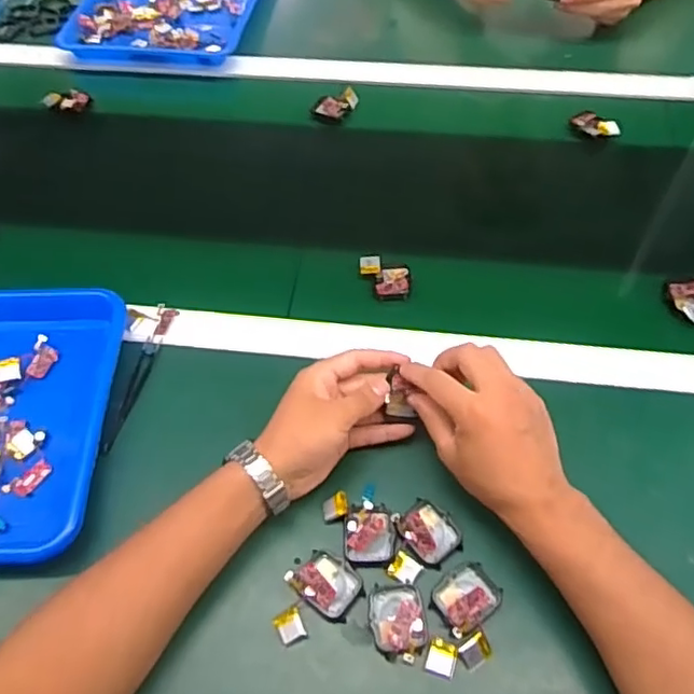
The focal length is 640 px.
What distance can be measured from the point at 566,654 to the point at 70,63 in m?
0.877

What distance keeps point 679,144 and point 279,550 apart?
761 mm

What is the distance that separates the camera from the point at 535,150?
1118 millimetres

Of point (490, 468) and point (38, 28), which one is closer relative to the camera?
point (490, 468)

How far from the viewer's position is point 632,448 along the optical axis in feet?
1.698

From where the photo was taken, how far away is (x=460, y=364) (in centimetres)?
46.1

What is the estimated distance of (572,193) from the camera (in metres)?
1.099

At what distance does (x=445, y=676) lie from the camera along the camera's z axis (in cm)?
42.8

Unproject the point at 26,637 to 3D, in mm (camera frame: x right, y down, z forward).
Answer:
(-192, 174, 384)

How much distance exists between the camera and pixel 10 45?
86.4cm

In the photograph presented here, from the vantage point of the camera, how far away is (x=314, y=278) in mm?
628

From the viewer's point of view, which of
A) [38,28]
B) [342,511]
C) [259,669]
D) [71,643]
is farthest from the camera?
[38,28]

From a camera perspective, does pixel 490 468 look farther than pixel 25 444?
No

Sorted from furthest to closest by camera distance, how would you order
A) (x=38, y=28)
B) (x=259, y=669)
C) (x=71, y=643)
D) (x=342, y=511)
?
(x=38, y=28)
(x=342, y=511)
(x=259, y=669)
(x=71, y=643)

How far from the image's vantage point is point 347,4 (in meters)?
0.987

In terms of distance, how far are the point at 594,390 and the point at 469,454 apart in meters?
0.158

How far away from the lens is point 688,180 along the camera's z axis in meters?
0.891

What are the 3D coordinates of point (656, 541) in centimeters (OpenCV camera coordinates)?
(23.2, 14.6, 48.1)

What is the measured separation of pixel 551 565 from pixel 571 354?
0.767 ft

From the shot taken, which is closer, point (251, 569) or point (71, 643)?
point (71, 643)

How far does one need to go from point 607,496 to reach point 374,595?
0.647 feet

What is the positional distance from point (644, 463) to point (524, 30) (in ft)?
2.601

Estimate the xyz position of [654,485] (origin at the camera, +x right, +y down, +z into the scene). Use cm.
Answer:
(24.2, 10.9, 50.5)
